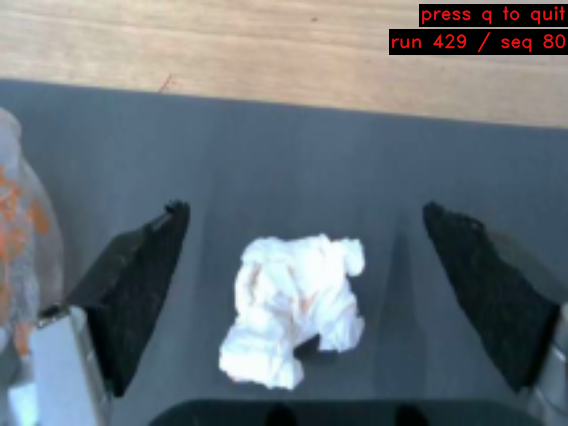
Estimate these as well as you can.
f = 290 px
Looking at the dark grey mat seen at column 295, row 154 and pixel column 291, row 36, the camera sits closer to the dark grey mat seen at column 295, row 154.
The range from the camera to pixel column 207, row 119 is 15 cm.
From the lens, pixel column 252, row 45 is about 17 cm away.
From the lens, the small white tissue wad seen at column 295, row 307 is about 10 cm away.
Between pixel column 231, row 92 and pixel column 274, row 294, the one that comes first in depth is pixel column 274, row 294.
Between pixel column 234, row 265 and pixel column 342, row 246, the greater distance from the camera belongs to pixel column 234, row 265.
